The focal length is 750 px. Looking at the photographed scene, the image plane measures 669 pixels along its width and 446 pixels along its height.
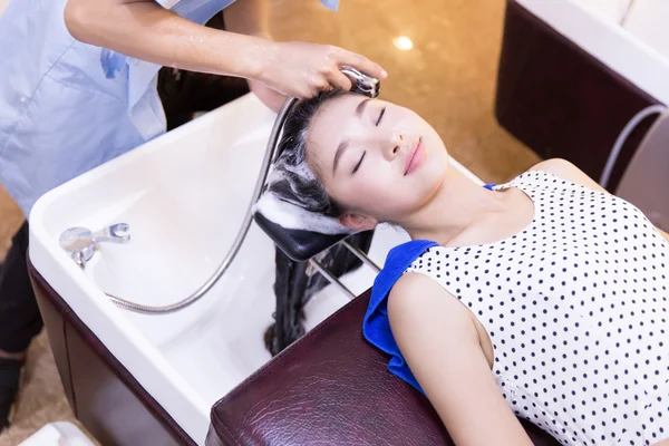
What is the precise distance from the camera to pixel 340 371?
1166 millimetres

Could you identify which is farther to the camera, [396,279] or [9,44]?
[9,44]

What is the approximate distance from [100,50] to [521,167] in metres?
1.49

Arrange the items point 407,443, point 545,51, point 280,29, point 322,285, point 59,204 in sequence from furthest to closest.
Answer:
point 280,29
point 545,51
point 322,285
point 59,204
point 407,443

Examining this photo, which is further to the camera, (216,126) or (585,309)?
(216,126)

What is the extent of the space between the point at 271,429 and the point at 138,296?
1.77ft

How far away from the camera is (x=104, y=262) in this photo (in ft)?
4.63

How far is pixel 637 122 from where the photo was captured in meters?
1.86

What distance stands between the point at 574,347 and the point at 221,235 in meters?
0.84

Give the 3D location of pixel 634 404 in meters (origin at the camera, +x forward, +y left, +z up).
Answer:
(1.11, -0.44, -0.27)

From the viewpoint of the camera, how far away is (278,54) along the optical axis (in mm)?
1178

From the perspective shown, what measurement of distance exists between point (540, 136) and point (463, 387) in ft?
4.33

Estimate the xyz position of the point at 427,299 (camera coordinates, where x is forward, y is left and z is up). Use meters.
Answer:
(1.15, -0.14, -0.12)

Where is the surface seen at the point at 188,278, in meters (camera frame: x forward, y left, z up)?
(1.62, 0.32, -0.12)

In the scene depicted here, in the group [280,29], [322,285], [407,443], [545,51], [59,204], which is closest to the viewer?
[407,443]

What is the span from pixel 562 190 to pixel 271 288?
0.73 meters

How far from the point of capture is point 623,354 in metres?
1.12

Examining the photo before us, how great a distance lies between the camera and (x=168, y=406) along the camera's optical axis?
1233 millimetres

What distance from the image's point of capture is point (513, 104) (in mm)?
2275

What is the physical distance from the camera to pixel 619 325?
1127mm

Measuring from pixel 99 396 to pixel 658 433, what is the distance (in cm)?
99

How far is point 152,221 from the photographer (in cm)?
153

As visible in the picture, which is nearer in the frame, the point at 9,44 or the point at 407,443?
the point at 407,443
